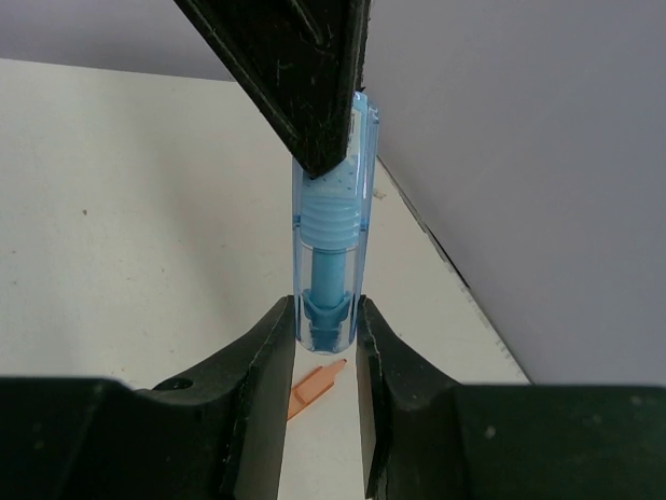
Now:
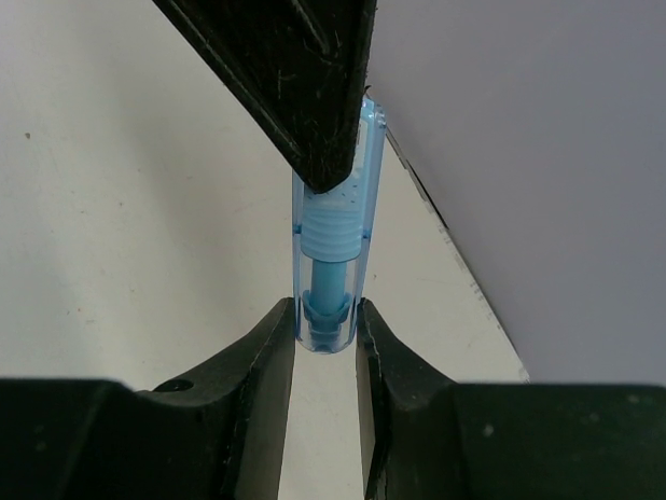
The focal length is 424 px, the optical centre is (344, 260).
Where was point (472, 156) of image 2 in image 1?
[488, 218]
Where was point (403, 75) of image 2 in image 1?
[417, 147]
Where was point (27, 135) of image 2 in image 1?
[84, 211]
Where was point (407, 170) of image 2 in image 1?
[427, 234]
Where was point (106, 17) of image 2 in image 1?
[154, 110]
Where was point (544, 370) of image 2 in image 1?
hidden
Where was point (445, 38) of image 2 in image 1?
[454, 113]
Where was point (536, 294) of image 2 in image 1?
[563, 350]
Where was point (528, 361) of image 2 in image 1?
hidden
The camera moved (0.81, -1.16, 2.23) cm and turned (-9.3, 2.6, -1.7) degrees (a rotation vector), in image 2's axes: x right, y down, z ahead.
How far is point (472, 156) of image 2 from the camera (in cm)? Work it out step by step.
In image 1: (488, 218)
Lens distortion: small
Corrected for the turn = (488, 218) rotated by (9.3, -2.6, 1.7) degrees = (473, 152)
Shift in y = 152 - 156 = -4 px, too small to triangulate
Depth ≈ 64.8 cm
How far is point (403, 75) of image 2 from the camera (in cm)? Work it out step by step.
In image 1: (417, 147)
Lens distortion: small
Corrected for the turn = (417, 147) rotated by (9.3, -2.6, 1.7) degrees = (406, 72)
Shift in x = 406 - 403 = 3 px, too small to triangulate
Depth ≈ 70.1 cm
